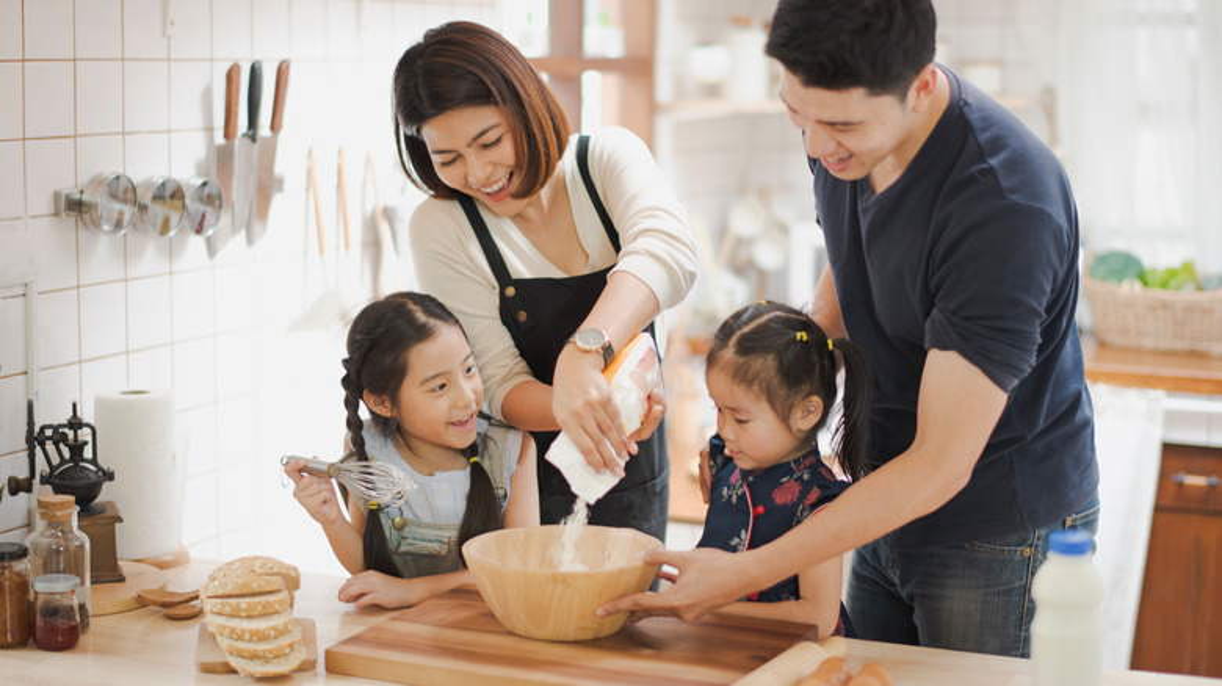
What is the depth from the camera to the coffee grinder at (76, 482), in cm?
176.4
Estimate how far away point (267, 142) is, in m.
2.26
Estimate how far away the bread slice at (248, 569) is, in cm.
160.0
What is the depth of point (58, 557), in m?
1.58
